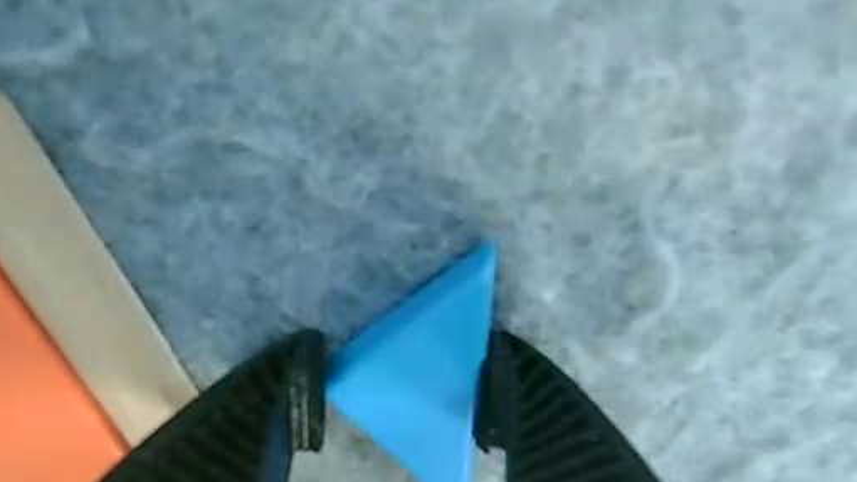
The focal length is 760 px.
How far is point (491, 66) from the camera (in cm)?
9.7
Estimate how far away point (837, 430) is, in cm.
12.3
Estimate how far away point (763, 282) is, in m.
0.11
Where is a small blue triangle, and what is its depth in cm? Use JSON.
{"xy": [429, 331], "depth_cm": 10.7}
